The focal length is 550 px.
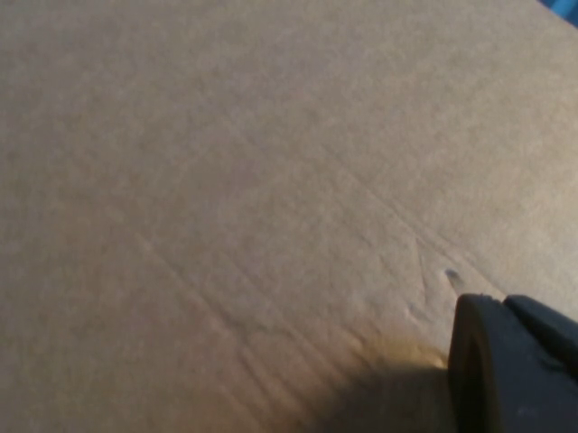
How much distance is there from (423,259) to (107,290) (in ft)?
0.179

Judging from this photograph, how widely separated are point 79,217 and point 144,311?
1.9 cm

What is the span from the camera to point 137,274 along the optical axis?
3.25 inches

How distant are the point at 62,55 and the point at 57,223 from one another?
39mm

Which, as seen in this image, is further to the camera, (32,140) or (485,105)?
(485,105)

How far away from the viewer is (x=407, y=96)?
0.418 ft

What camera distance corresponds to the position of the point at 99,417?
7.0 centimetres

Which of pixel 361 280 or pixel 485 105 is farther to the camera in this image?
pixel 485 105

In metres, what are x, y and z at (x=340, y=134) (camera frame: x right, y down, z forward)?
(0.010, -0.018, 0.113)

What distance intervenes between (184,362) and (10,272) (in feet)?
0.090

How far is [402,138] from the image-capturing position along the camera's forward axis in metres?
0.118

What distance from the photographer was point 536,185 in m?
0.121

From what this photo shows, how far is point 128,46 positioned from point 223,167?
0.035 metres

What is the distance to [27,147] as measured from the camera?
0.091 m

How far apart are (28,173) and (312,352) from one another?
0.173ft

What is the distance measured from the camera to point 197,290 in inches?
3.29

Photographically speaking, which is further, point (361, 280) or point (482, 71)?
point (482, 71)

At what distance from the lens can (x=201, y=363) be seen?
7.7 cm

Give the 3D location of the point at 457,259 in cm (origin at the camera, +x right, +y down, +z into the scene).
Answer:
(3.1, 0.7, 10.3)

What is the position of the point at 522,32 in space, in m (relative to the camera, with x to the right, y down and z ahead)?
(0.067, -0.055, 0.160)

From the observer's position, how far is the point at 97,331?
76 millimetres
